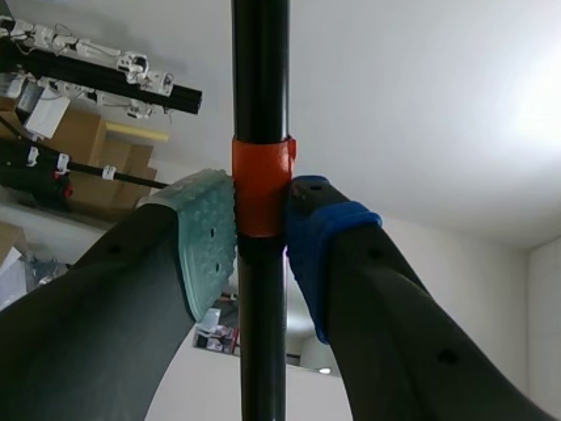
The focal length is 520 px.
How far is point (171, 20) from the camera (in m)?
1.613
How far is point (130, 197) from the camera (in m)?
2.313
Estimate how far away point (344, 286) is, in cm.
8.8
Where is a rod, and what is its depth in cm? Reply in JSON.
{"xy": [260, 22], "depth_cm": 9.5}
